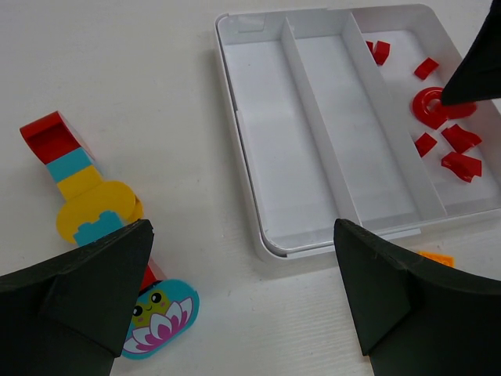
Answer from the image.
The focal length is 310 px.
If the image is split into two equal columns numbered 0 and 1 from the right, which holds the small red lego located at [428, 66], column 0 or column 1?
column 0
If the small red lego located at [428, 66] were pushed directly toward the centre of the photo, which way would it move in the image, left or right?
left
